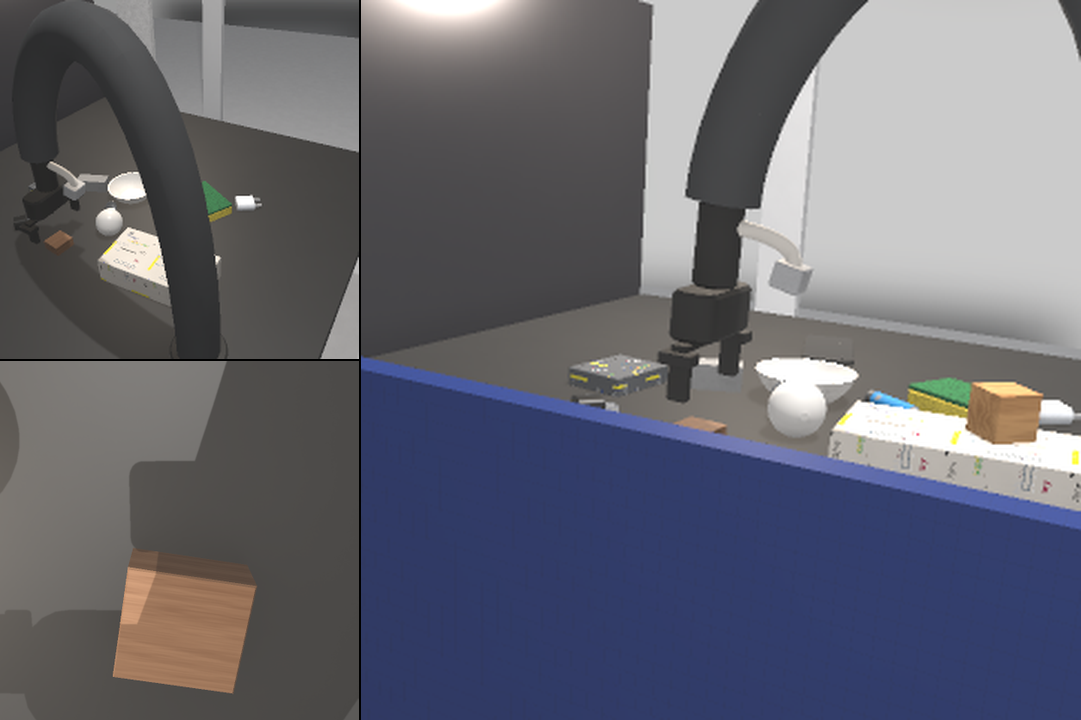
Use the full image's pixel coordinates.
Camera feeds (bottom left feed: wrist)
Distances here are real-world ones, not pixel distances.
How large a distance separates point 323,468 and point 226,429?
0.121 feet

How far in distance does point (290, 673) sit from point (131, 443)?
10.9 centimetres

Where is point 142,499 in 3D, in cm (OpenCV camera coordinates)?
(-1.3, -1.5, 15.9)

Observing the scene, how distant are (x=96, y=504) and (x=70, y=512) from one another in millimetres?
10

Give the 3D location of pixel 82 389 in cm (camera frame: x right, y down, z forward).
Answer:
(-3.3, -5.1, 14.7)

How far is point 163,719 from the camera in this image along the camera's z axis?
0.611ft

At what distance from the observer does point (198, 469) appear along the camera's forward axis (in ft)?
0.512

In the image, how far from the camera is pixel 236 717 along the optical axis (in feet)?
0.612

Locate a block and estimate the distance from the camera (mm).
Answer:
[183, 620], 150 mm

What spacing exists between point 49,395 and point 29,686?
11.4cm

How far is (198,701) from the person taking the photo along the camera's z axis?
18.4 cm

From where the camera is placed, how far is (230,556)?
166 millimetres

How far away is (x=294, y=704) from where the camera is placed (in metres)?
0.185

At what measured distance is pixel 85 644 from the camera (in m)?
0.176

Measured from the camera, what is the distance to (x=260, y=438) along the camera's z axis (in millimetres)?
153
